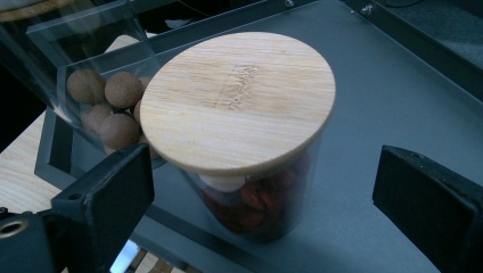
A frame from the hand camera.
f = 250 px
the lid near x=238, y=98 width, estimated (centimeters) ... 6
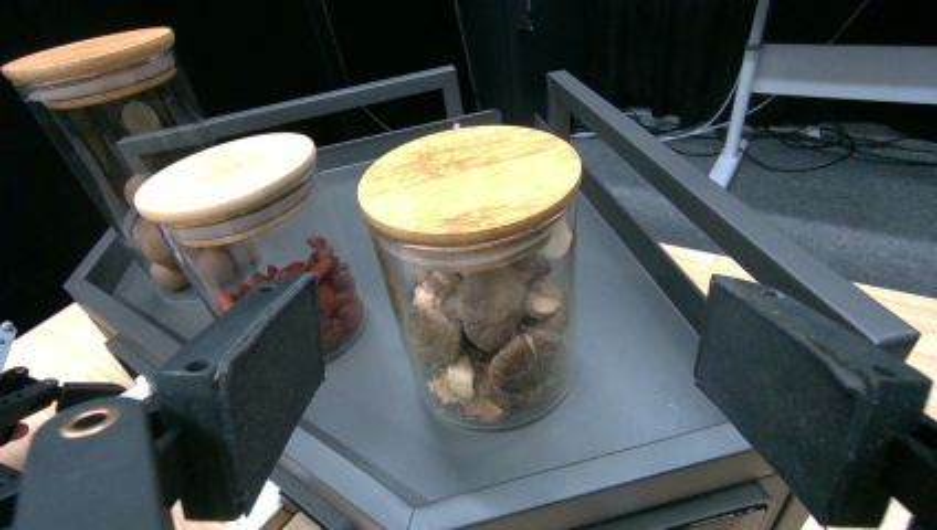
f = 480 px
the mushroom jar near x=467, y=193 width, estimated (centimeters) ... 6
